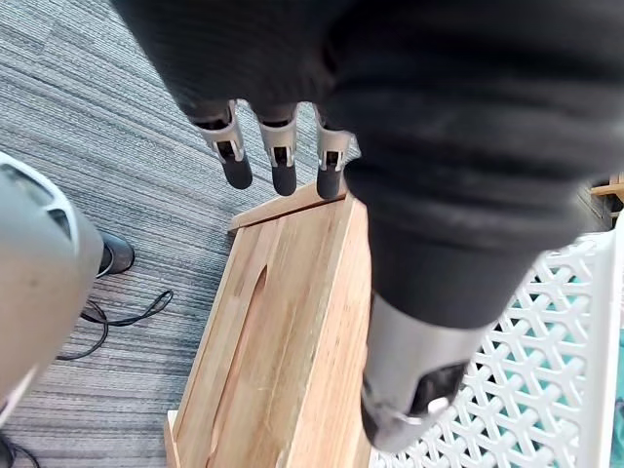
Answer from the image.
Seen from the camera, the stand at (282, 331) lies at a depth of 0.256 m.
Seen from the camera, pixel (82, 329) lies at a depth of 0.490 m.
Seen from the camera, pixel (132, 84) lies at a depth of 0.534 m.
